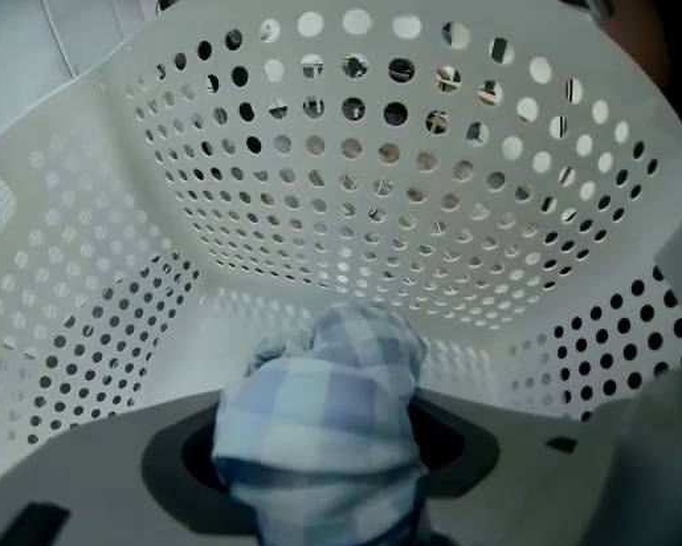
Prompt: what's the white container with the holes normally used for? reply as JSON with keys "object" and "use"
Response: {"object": "white plastic basket", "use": "holding and carrying laundry"}

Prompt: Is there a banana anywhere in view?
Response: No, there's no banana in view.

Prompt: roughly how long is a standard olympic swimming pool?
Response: 50 metres

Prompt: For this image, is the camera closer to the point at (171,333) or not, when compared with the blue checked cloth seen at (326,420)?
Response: No

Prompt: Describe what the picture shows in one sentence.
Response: A gripper's wrist camera view of a bunched-up blue and white checked cloth in front of a white plastic basket full of round holes.

